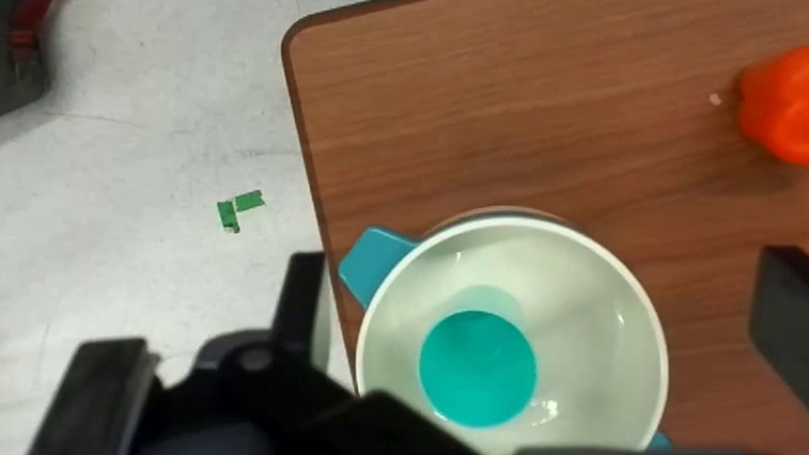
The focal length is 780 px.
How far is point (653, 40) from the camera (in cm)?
35.5
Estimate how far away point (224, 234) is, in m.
1.189
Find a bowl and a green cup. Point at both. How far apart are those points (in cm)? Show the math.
Bowl: pixel (595, 342), depth ≈ 36.9 cm
Green cup: pixel (477, 371), depth ≈ 36.6 cm
Gap across the image ≈ 5.8 cm
Depth gap = 36.9 - 36.6 = 0.3 cm
Distance = √(gap across the image² + depth gap²) = √(5.8² + 0.3²) = 5.8 cm
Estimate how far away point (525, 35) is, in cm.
36.2
